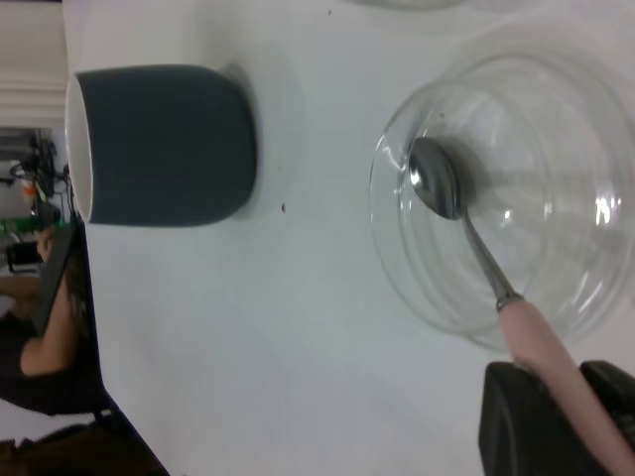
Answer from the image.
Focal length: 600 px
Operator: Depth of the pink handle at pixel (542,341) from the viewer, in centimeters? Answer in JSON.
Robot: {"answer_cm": 12.0}
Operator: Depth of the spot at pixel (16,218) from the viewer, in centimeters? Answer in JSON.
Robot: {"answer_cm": 259.3}
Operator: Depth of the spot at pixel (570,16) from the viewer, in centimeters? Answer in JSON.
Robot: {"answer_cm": 16.1}
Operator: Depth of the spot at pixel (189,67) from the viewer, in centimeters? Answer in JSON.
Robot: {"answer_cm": 34.5}
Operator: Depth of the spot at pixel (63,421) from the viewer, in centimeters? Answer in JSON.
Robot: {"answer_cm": 238.7}
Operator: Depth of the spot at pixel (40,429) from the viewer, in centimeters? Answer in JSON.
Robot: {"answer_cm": 235.5}
